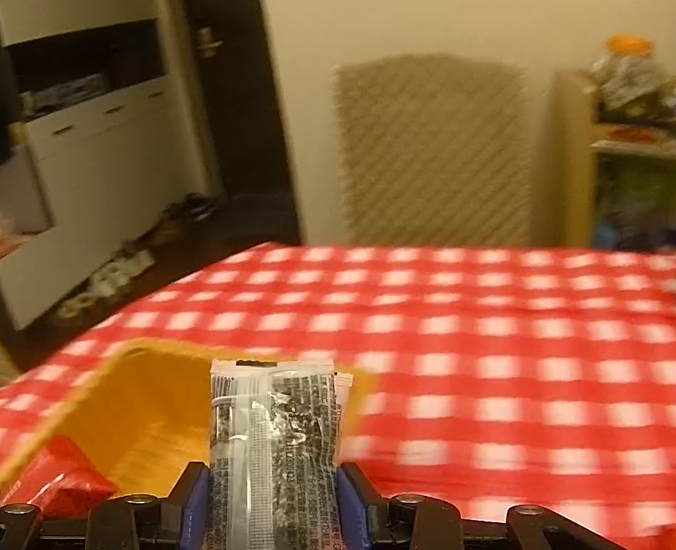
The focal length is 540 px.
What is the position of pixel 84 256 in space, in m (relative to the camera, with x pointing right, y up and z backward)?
(-1.182, 0.108, -2.369)

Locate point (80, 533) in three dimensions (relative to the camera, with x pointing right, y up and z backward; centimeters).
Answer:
(-4.3, -4.3, -7.7)

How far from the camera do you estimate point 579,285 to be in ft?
1.838

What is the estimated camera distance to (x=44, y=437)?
32.6 cm

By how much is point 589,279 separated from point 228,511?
54.5 cm

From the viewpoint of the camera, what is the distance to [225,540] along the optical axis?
120 millimetres

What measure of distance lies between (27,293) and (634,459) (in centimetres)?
226.8

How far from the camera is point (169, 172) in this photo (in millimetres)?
3028

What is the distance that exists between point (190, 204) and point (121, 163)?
587 millimetres

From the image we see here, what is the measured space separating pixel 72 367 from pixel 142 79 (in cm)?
275.7

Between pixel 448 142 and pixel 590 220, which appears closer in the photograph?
pixel 590 220

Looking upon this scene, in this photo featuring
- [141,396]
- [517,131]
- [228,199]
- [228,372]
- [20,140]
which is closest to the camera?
[228,372]

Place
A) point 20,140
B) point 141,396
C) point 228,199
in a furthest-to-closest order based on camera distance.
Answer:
1. point 228,199
2. point 20,140
3. point 141,396

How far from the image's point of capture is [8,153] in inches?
77.73

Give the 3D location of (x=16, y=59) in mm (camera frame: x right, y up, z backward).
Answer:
(-1351, 992, -1947)

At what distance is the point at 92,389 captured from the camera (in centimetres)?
37.3

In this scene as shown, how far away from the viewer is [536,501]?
12.46 inches

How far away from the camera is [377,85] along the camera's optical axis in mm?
1152

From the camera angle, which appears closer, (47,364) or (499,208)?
(47,364)

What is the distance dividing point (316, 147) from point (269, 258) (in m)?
0.848

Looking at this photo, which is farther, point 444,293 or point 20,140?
point 20,140

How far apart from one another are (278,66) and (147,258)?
4.996 feet

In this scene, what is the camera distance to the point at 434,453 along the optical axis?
0.369 metres
